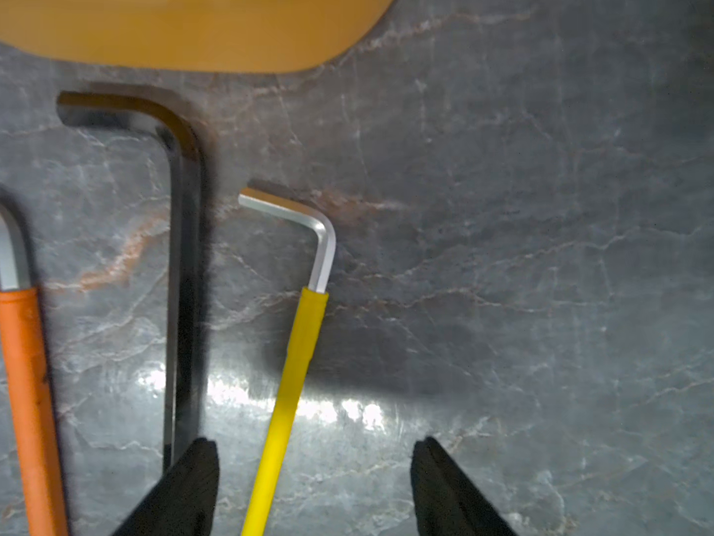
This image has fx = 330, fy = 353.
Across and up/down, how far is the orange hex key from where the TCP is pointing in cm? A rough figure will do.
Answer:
10 cm to the left and 3 cm up
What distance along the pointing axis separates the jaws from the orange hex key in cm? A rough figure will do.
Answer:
4 cm
